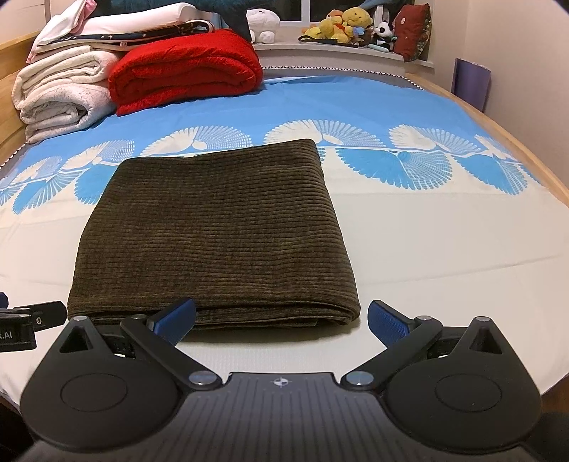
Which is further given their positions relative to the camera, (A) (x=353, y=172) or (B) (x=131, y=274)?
(A) (x=353, y=172)

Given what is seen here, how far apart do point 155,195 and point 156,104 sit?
27.03 inches

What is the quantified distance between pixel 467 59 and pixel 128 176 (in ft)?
5.200

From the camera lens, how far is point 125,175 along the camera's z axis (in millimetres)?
325

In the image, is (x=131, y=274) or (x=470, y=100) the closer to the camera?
(x=131, y=274)

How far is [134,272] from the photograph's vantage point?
0.789ft

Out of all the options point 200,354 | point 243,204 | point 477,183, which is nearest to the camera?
point 200,354

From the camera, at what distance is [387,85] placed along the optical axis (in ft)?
2.989

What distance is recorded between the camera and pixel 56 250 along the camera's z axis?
0.321 m

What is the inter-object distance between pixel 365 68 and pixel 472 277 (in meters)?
1.268

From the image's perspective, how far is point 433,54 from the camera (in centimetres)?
100.4

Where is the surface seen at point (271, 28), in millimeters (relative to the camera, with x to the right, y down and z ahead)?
(-60, -1076, 1036)

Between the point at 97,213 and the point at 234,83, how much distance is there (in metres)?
0.690

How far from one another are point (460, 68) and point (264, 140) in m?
1.133

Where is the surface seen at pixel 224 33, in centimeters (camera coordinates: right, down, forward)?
(-21.7, -75.7, 74.1)

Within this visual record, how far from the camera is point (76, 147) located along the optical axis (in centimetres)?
61.8

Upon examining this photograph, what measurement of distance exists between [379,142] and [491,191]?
0.895ft

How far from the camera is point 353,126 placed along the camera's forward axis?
0.604 meters

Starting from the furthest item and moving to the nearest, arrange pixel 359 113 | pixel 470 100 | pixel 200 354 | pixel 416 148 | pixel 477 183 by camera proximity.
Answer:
1. pixel 470 100
2. pixel 359 113
3. pixel 416 148
4. pixel 477 183
5. pixel 200 354

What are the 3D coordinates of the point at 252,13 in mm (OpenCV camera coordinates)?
(-155, -1134, 964)

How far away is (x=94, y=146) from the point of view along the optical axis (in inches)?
23.56

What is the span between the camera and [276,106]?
70.9cm

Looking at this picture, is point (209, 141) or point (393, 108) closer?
point (209, 141)
